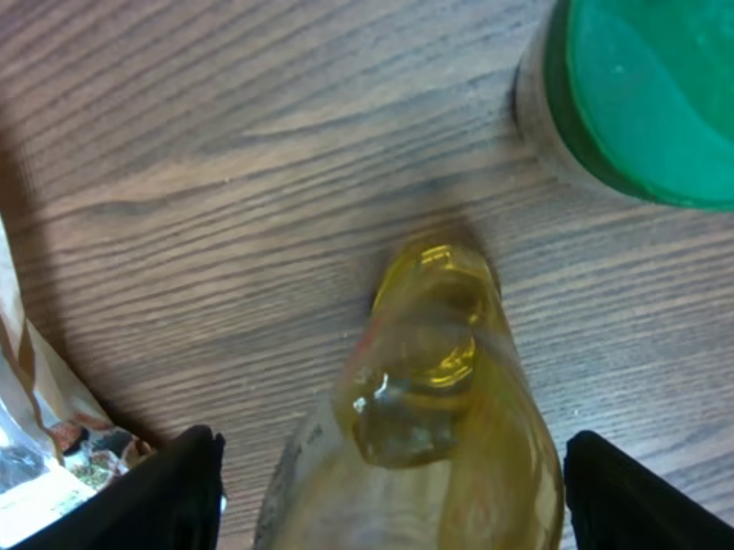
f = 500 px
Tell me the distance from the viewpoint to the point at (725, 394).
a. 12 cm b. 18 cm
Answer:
b.
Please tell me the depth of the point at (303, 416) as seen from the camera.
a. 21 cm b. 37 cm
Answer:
a.
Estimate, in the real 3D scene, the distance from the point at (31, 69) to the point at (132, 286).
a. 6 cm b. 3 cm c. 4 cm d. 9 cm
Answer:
d.
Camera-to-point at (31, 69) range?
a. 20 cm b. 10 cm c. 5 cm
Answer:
a.
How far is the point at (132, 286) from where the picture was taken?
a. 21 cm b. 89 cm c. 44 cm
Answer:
a.
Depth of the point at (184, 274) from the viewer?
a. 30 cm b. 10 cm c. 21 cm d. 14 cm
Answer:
c.
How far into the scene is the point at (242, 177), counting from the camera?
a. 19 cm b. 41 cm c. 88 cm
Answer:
a.
